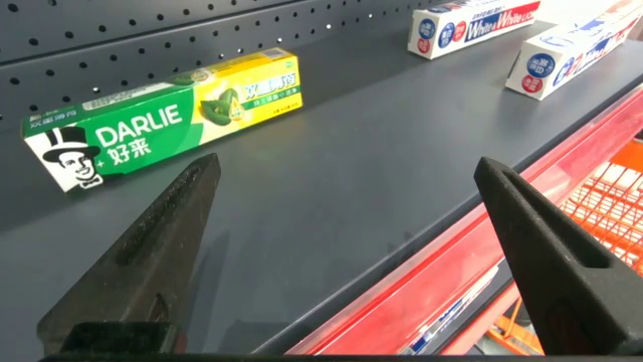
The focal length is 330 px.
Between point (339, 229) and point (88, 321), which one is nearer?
point (88, 321)

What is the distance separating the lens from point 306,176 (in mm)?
222

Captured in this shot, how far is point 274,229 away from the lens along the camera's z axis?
7.38 inches

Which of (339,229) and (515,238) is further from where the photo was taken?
(339,229)

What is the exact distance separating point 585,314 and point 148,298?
3.83 inches

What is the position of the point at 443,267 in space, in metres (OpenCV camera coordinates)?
(0.069, 0.046, 0.181)

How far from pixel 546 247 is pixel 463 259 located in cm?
11.1

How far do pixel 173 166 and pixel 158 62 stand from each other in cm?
13.5

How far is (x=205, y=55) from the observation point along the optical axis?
330 mm

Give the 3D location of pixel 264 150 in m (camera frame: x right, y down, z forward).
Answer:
(-0.040, -0.024, 0.242)

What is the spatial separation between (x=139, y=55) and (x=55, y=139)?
5.37 inches

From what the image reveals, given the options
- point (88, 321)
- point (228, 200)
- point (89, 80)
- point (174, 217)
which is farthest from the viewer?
point (89, 80)

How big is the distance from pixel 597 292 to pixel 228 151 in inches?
8.54

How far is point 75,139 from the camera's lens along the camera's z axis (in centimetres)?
19.7

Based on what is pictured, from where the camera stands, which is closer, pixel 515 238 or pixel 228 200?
pixel 515 238

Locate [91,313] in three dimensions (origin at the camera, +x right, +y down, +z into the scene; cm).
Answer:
(-4.6, 2.6, 6.6)

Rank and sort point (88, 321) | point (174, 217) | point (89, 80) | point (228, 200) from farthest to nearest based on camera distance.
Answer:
point (89, 80) → point (228, 200) → point (174, 217) → point (88, 321)

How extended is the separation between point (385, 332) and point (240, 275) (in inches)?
3.11

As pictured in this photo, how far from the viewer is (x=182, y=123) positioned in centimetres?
23.3

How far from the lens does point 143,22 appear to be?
284 millimetres

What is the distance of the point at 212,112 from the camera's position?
24.1 centimetres

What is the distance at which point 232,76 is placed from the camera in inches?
9.32

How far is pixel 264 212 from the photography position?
0.197 meters
